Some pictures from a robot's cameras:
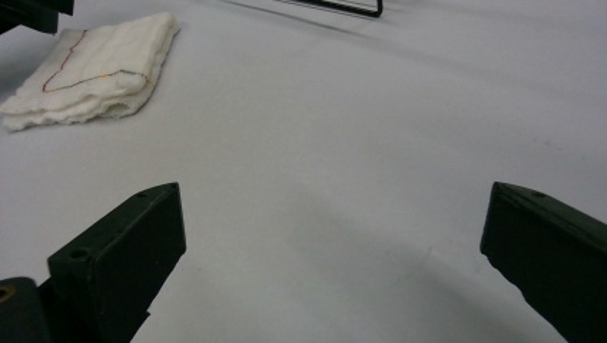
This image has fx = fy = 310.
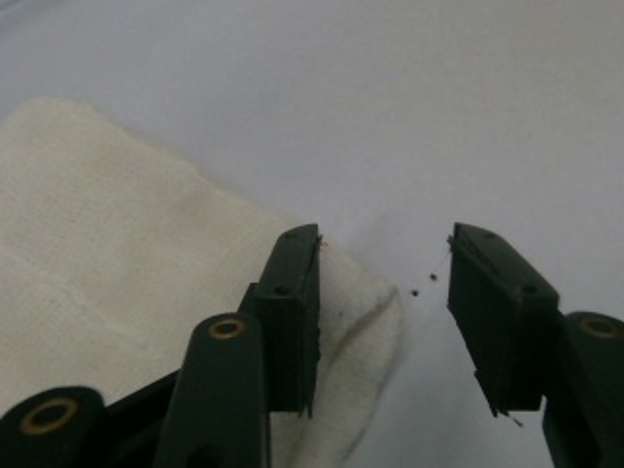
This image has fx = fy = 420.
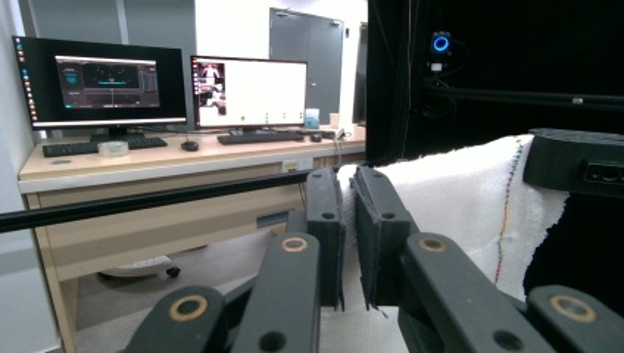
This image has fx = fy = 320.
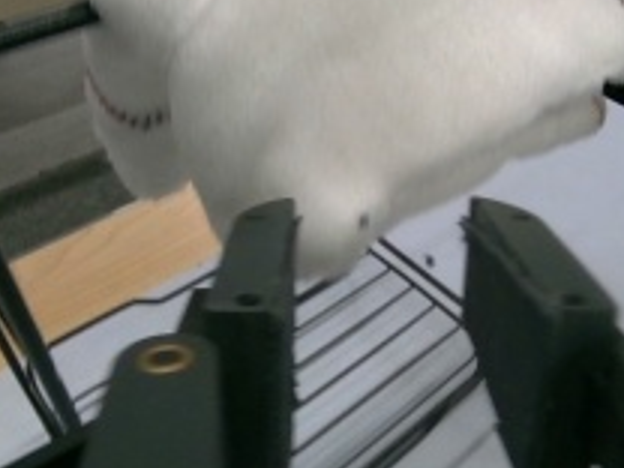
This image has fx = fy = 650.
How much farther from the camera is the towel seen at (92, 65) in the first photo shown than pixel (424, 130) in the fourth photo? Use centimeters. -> 15.3 cm
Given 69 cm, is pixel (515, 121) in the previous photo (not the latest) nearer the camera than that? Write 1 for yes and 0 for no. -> 0
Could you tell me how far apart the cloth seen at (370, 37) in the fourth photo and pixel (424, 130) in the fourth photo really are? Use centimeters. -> 2.2 cm
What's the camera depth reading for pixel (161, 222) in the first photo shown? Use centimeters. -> 8.0 cm
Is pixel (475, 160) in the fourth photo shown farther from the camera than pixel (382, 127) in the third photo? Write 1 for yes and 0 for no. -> 0
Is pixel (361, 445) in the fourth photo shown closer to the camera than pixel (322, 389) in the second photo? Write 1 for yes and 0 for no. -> 0
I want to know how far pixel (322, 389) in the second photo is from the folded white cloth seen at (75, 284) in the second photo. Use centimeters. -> 8.2 cm
